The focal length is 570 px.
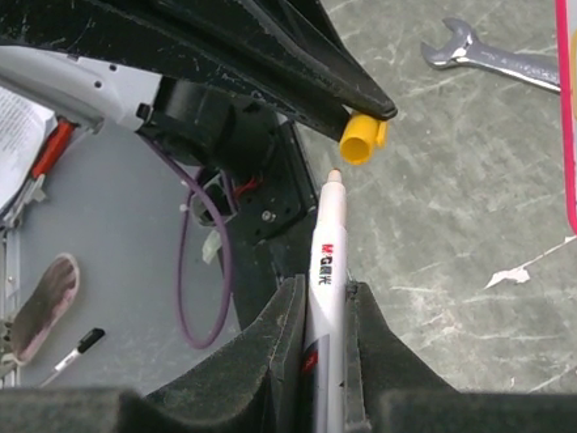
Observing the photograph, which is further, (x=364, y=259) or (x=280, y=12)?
(x=364, y=259)

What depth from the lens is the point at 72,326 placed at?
0.740 metres

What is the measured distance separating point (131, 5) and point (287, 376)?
0.124 meters

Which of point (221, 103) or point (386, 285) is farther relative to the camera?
point (221, 103)

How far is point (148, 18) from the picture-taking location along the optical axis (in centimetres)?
16.7

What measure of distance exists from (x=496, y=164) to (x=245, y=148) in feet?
0.801

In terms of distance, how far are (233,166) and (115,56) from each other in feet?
1.304

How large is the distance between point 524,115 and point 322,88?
0.303 metres

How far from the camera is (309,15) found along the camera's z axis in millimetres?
207

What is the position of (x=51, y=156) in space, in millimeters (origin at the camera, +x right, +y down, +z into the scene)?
(-358, -92, 908)

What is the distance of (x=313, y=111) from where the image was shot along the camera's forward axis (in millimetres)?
194

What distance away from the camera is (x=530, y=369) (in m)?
0.370

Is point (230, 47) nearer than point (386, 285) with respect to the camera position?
Yes

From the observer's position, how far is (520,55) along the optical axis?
0.446 meters

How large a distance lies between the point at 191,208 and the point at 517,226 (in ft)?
1.211

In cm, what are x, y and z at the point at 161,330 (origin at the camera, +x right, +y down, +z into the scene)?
(-13.4, 12.2, 62.4)

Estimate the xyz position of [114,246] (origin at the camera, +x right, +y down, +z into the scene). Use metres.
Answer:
(-0.215, 0.038, 0.737)

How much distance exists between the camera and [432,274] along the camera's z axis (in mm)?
441

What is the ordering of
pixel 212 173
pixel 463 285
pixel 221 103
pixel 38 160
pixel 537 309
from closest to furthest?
pixel 537 309 < pixel 463 285 < pixel 221 103 < pixel 212 173 < pixel 38 160

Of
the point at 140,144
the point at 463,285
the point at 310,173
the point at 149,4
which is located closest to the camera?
the point at 149,4

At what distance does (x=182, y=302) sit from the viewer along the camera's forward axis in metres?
0.617

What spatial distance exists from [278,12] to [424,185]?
1.013 feet

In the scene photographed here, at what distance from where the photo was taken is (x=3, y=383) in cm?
80.3
